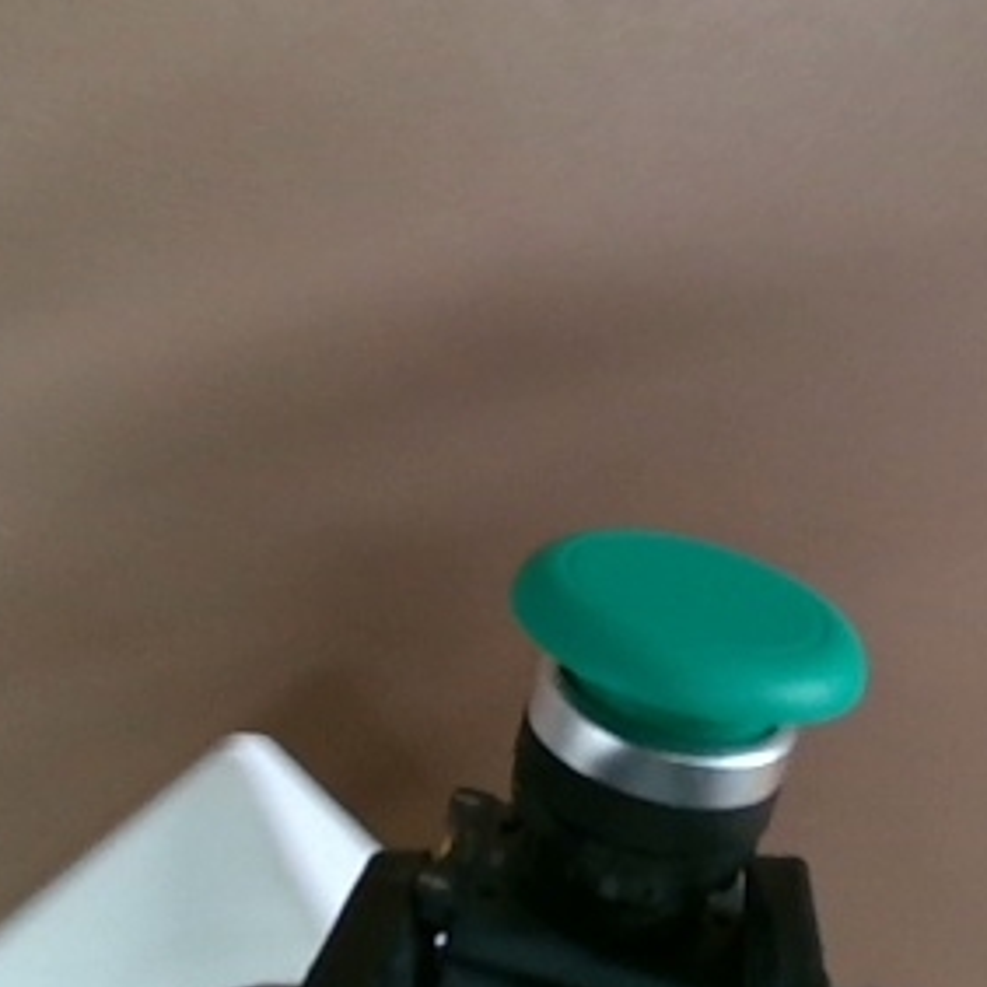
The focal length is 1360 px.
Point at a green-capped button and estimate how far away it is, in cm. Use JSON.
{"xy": [694, 649], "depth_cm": 13.6}
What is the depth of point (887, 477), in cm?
39.7
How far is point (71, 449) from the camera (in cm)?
38.3
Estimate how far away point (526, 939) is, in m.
0.143
